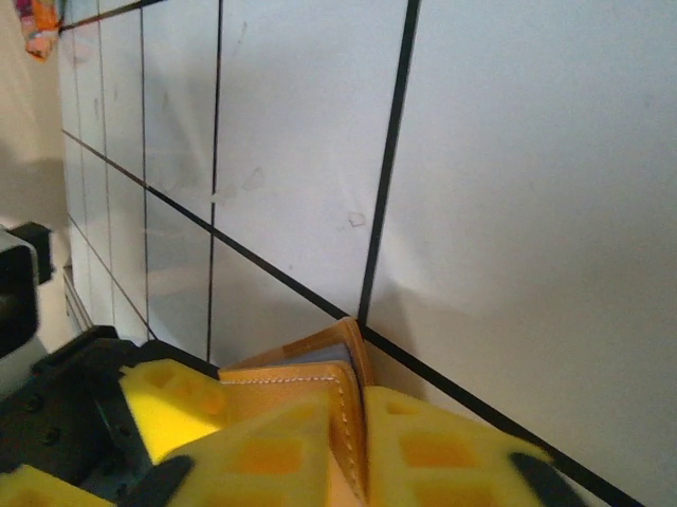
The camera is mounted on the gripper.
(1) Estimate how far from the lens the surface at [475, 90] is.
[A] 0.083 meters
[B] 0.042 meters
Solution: A
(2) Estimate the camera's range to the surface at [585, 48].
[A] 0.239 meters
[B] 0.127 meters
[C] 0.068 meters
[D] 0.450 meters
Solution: C
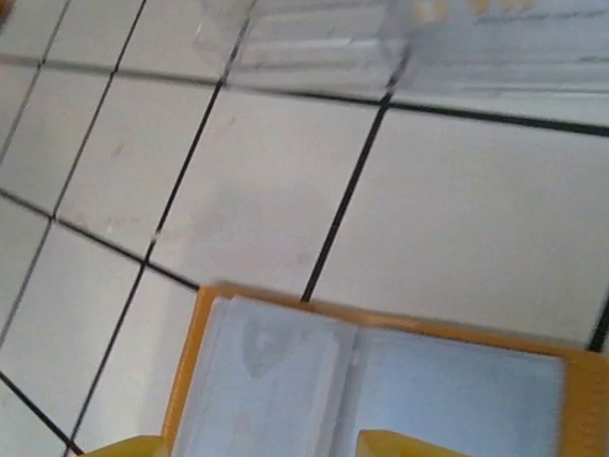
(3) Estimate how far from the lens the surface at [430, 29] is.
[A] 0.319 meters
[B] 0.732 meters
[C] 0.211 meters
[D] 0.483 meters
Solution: C
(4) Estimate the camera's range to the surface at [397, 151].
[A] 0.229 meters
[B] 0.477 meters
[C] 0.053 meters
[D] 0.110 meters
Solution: A
